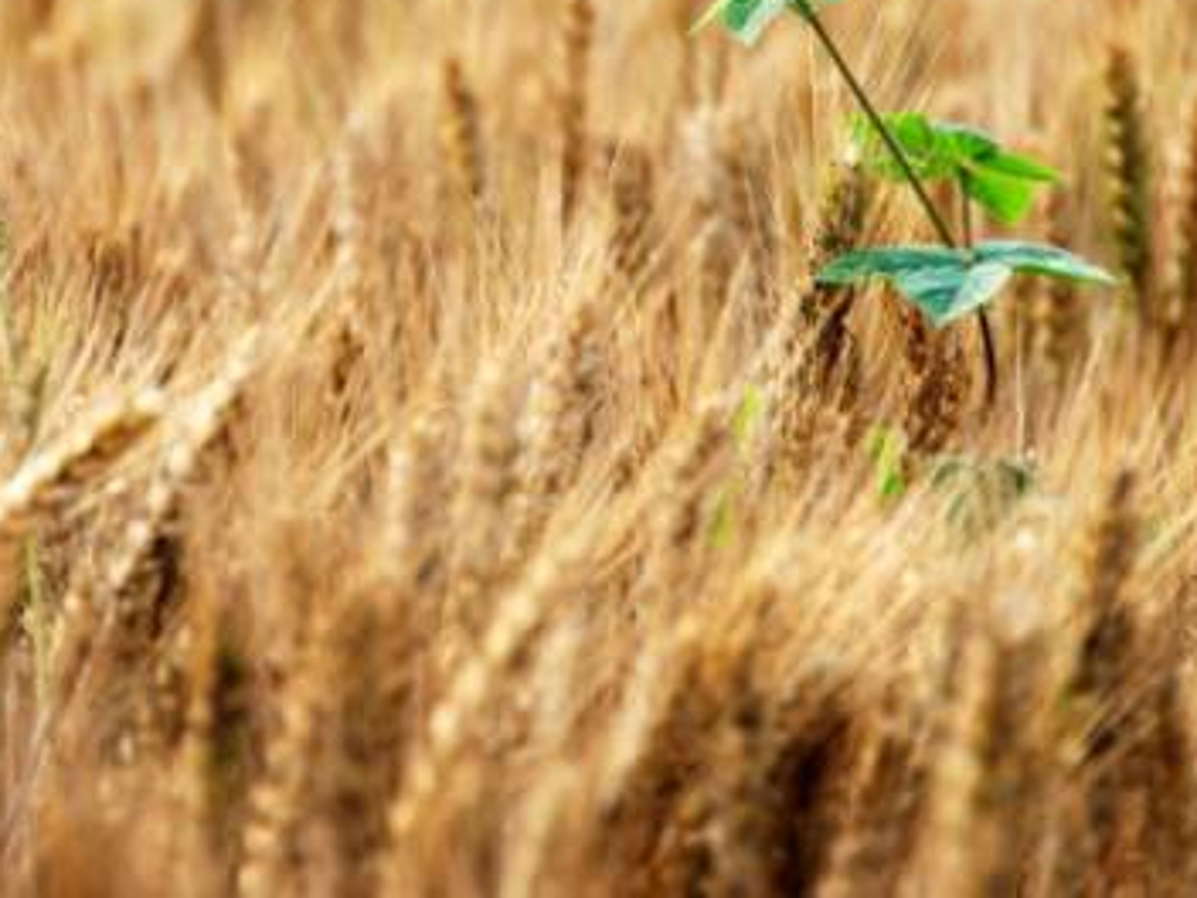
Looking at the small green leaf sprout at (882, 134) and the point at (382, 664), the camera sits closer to the point at (382, 664).
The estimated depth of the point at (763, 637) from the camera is 85.0cm.
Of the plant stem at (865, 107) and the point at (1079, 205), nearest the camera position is the plant stem at (865, 107).
